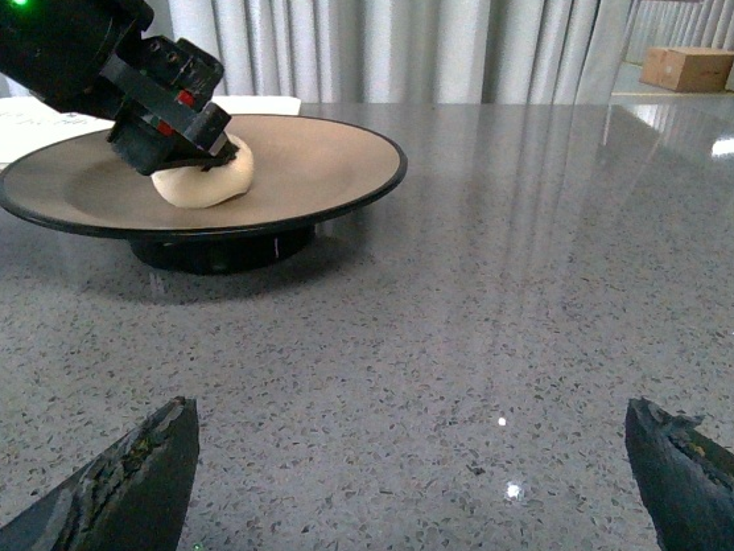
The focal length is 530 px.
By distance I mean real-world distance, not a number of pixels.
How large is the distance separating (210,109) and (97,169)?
121 millimetres

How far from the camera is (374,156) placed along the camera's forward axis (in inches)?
13.29

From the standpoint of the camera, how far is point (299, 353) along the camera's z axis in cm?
22.5

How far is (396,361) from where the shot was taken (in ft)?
0.723

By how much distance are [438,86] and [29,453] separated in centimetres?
67.7

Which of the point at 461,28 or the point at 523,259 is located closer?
the point at 523,259

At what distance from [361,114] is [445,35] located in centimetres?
15.7

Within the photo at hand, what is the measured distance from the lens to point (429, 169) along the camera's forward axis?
0.463m

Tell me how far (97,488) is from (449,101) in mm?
727

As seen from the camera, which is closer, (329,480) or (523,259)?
(329,480)

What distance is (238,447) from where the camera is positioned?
176 mm

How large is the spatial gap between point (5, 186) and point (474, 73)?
23.24 inches

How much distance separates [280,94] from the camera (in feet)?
2.373

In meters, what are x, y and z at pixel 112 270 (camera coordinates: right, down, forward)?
(-0.143, -0.003, 0.292)

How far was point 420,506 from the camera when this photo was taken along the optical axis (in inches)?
6.13

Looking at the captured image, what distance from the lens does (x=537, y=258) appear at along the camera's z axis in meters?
0.309

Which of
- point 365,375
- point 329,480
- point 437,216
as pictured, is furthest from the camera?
point 437,216

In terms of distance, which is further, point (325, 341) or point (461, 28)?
point (461, 28)

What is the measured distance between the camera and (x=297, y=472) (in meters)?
0.166

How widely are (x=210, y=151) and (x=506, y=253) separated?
0.178 metres

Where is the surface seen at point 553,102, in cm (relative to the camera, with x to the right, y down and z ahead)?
(25.4, -23.5, 72.5)

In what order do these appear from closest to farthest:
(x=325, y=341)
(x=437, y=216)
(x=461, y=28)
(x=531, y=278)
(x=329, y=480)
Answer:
(x=329, y=480)
(x=325, y=341)
(x=531, y=278)
(x=437, y=216)
(x=461, y=28)

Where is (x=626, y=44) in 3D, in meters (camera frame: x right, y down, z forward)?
(0.338, -0.301, 0.696)
